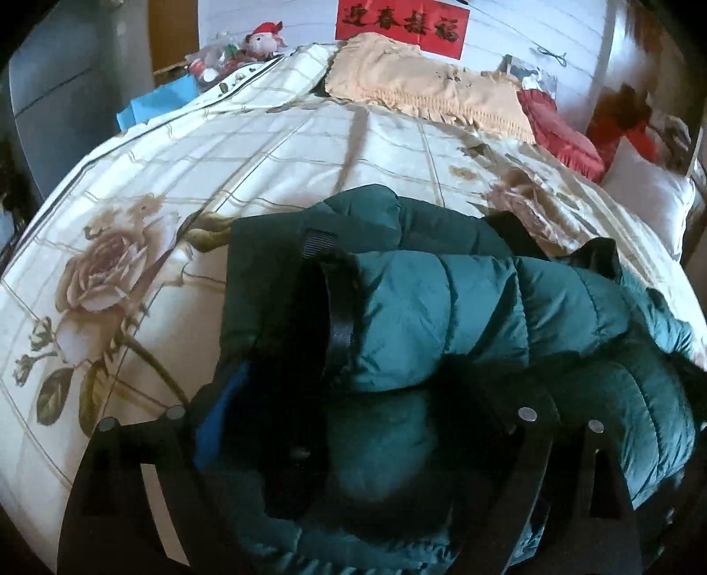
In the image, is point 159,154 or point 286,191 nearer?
point 286,191

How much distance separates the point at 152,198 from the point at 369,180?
0.838ft

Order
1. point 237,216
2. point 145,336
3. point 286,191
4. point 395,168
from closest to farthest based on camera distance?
point 145,336 → point 237,216 → point 286,191 → point 395,168

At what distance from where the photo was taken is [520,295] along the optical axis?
106 millimetres

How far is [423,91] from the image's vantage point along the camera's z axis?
1.998 ft

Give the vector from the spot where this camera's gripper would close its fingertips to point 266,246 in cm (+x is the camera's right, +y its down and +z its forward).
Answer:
(-4.3, -5.7, 0.5)

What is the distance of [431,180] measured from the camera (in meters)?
0.288

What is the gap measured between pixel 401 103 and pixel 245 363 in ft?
2.619

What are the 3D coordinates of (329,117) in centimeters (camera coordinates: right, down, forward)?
(-3.5, -30.6, 41.4)

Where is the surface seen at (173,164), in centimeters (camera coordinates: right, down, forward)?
(-25.1, -17.8, 29.9)

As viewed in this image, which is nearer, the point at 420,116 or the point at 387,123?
the point at 387,123

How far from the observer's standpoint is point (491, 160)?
338mm

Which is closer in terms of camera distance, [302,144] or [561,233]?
[561,233]

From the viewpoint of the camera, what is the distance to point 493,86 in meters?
0.622

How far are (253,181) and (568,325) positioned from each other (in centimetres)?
29.7

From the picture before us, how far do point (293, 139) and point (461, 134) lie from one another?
0.287 m

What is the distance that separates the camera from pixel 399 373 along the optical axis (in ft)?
0.305

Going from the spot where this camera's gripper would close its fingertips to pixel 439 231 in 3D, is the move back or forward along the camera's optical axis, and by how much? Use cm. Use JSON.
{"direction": "forward", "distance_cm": 4.5}

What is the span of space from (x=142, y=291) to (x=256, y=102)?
0.611 meters

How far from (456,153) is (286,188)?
0.265m

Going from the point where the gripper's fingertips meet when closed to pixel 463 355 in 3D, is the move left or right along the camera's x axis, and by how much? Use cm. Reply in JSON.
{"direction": "right", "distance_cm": 4.5}

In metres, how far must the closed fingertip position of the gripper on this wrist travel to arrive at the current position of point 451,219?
0.128

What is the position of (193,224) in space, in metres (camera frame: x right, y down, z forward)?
(-0.143, -0.060, 0.216)

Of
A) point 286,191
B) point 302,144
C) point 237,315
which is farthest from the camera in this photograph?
point 302,144

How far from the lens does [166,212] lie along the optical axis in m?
0.232

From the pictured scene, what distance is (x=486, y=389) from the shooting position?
0.074 m

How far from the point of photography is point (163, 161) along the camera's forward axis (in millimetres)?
309
